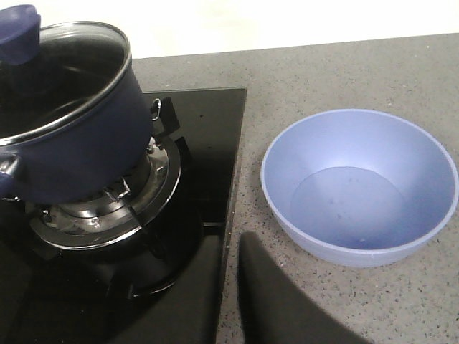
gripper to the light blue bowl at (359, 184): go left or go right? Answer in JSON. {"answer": "right"}
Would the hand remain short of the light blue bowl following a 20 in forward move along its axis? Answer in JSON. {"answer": false}
